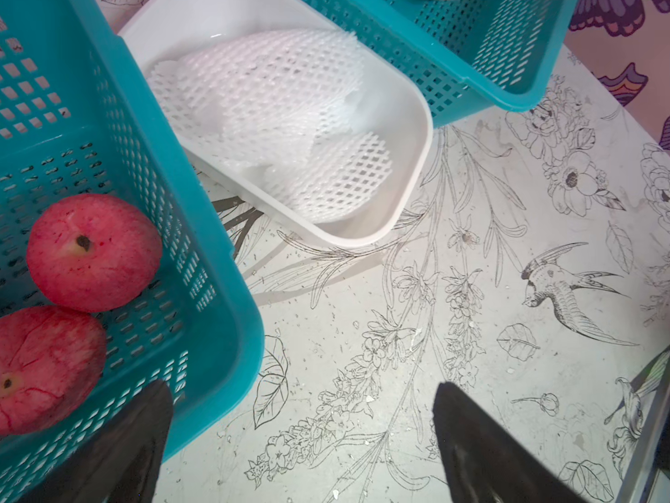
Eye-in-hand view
Which way is the bare red apple seen at <93, 258> from the gripper, left or right?
Answer: left
Would moving the gripper 20 centimetres in its pointing direction leave it still before the white tray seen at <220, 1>?
Answer: yes
What is the vertical displacement of the white tray from the gripper axis in the gripper frame? Measure in cm. A rough figure will do. Spell it out.
Answer: up thirteen centimetres
For the white tray, what's the left/right correction for the gripper? Measure in cm. A rough figure will do. Spell it out.
Answer: left eight centimetres
How much reach is still needed along the approach axis to get level with the bare red apple seen at <93, 258>? Measure in cm. A rough figure will do. Spell it out.
Answer: nine centimetres
